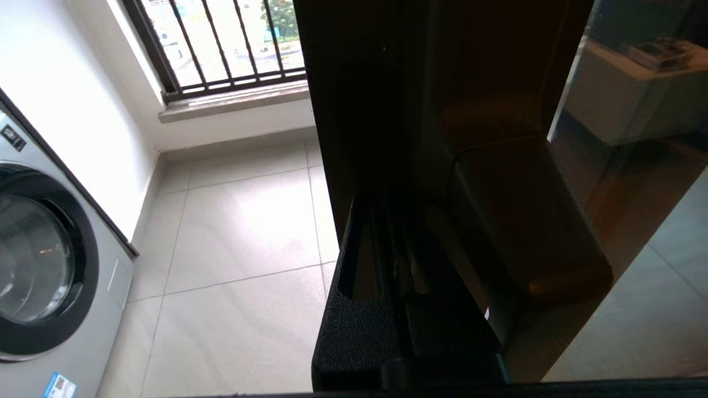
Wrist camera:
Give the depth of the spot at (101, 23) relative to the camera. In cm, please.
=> 152.9 cm
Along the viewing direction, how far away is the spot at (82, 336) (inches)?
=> 42.6 in
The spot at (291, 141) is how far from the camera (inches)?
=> 84.9 in
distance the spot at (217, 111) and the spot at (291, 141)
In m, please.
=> 0.442 m
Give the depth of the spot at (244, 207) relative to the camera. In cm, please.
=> 176.8 cm
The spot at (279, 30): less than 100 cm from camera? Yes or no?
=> no
